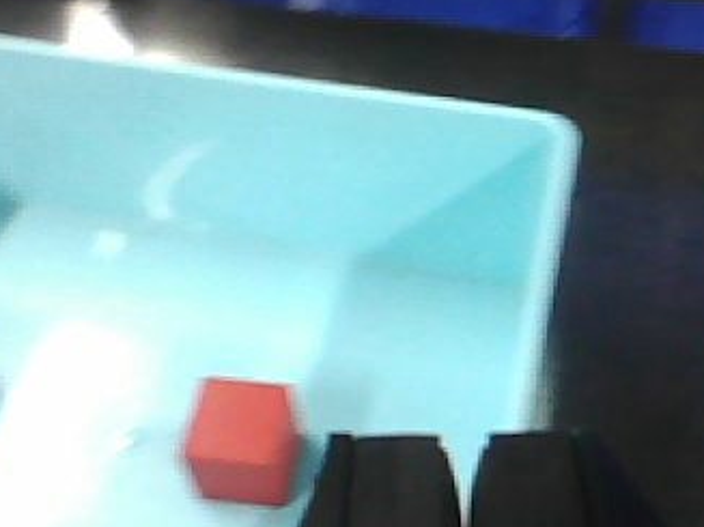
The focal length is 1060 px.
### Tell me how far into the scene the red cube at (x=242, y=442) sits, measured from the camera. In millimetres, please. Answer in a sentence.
The red cube at (x=242, y=442) has a depth from the camera of 387 millimeters.

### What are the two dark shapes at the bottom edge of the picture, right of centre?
The gripper's fingers

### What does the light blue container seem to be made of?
Smooth plastic

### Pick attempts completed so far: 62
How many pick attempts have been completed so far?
62 attempts

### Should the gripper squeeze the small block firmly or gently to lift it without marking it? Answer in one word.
Gently

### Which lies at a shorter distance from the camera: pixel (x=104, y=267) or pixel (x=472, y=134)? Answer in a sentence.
Looking at pixel (x=104, y=267) and pixel (x=472, y=134), what sits nearer the lens is pixel (x=472, y=134).

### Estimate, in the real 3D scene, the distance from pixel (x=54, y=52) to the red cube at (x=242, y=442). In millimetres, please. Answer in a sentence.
The vector from pixel (x=54, y=52) to the red cube at (x=242, y=442) has a length of 176 millimeters.

